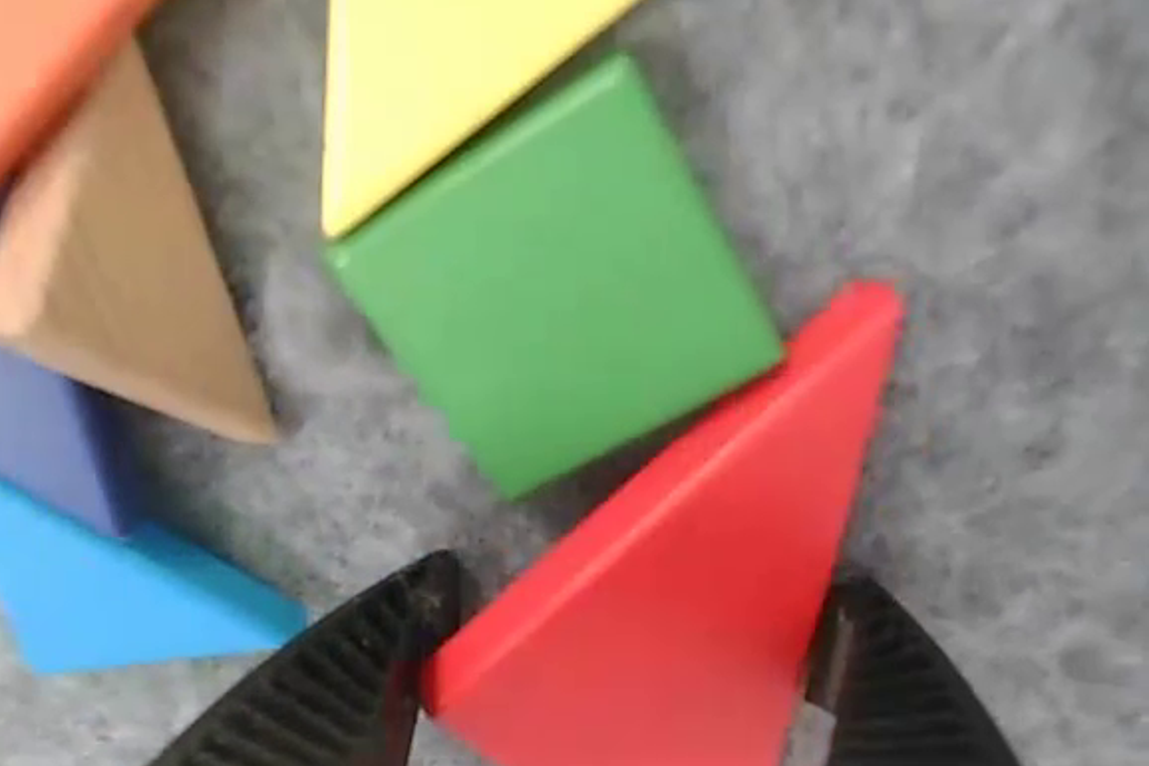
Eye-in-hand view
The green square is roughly 3.7 cm across.
